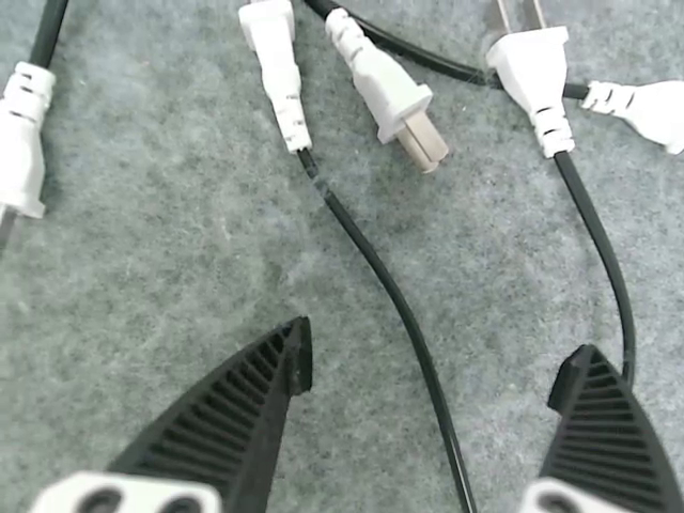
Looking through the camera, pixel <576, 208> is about 15.5 centimeters away.
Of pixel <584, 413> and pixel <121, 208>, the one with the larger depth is pixel <121, 208>.
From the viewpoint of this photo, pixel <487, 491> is 13.6 centimeters away.
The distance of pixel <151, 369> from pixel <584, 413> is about 10.2 centimeters.
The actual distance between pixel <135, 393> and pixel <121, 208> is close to 4.8 centimeters.
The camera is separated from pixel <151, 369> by 12.4 centimeters.
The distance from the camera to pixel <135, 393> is 12.3 centimeters.
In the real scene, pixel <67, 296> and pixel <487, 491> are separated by 12.4 centimeters, point to point.
